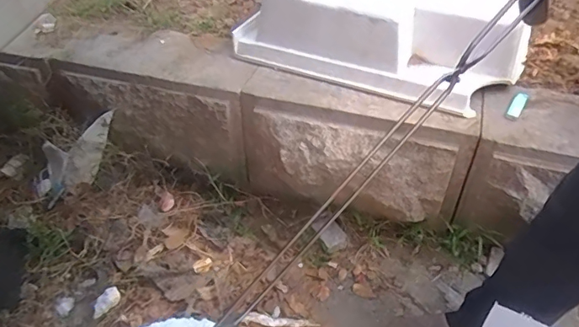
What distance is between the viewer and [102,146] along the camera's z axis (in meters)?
1.084

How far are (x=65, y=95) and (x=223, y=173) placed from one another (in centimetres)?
39.0

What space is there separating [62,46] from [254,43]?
0.439 meters

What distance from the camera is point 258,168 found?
43.49 inches

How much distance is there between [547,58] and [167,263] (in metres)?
0.966

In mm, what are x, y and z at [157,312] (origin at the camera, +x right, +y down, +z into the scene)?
(-267, 301, 971)

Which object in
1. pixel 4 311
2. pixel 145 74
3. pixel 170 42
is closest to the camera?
pixel 4 311

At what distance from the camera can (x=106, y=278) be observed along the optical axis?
991mm

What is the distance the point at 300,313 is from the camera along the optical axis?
1.007 m

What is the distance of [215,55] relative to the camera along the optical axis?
109.8 centimetres

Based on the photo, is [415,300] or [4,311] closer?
[4,311]

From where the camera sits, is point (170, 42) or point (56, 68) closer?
point (56, 68)

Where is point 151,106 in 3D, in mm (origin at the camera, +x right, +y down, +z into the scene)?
(-306, -125, 1059)

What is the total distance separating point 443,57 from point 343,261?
497 millimetres

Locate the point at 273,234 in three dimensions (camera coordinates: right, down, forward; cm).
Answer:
(-3.9, 16.8, 113.4)

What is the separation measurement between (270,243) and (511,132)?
0.568 metres

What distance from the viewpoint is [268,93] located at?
100.6 centimetres

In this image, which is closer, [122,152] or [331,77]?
[331,77]

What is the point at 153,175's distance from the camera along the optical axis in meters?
1.148

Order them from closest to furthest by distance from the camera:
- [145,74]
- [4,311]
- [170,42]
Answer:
[4,311] → [145,74] → [170,42]

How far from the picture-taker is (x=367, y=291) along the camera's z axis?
104.6 centimetres

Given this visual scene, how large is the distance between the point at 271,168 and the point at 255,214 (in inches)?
6.73

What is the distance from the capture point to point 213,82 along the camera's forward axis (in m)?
1.020
